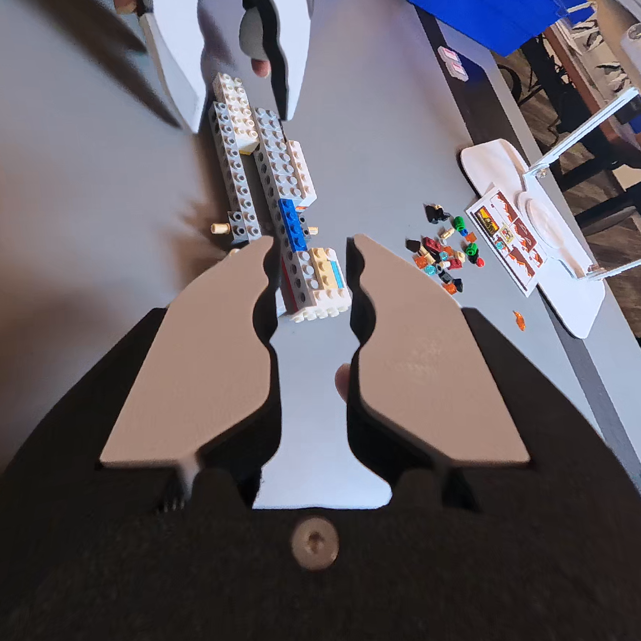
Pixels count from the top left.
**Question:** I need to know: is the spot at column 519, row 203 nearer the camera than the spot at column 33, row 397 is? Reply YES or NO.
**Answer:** NO

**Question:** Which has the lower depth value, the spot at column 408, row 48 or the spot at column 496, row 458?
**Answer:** the spot at column 496, row 458

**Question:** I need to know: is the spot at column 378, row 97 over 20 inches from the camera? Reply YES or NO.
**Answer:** NO

